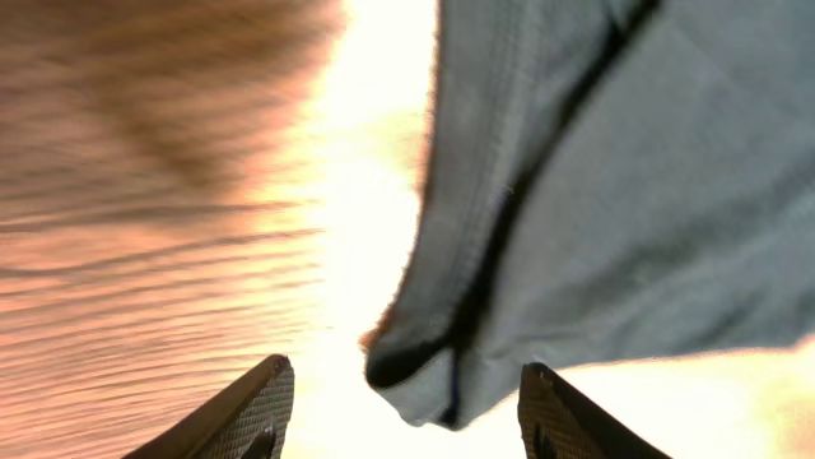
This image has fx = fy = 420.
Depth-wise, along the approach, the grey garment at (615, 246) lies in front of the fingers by 6.4 centimetres.
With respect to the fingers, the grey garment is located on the right.
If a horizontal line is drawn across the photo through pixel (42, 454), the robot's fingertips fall above it.
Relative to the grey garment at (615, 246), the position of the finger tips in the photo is lower.
